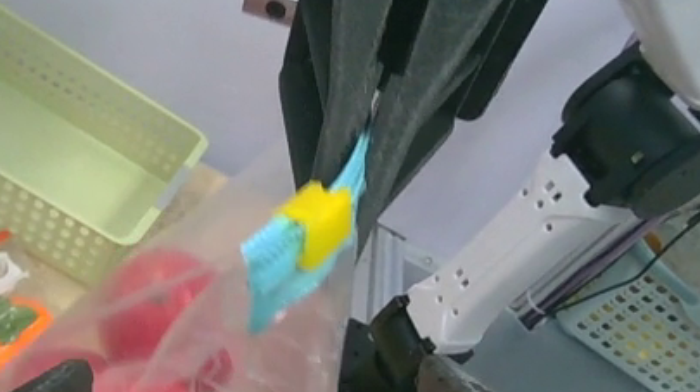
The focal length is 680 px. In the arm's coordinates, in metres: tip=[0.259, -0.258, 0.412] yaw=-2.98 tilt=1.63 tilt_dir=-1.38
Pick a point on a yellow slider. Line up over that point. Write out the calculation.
Yellow slider: at (322, 221)
Spot straight below the gripper: (253, 370)
Error right in the picture: about -0.006 m (measured parallel to the ground, though from here the point appears right of the landing spot)
Error up in the picture: about 0.003 m
Picture right, in the arm's axes = (cos(yaw), sin(yaw)) = (cos(-2.98), sin(-2.98)) = (-0.987, -0.161)
Picture up, in the arm's axes = (-sin(yaw), cos(yaw)) = (0.161, -0.987)
Move = error right * picture right + error up * picture up = -0.006 * (-0.987, -0.161) + 0.003 * (0.161, -0.987) = (0.006, -0.002) m
New position = tip + move = (0.259, -0.258) + (0.006, -0.002) = (0.265, -0.260) m
Distance to move = sqrt(0.006^2 + (-0.002)^2) = 0.006 m
Lined up before moving (within 0.02 m)? 0.006 < 0.02, so yes
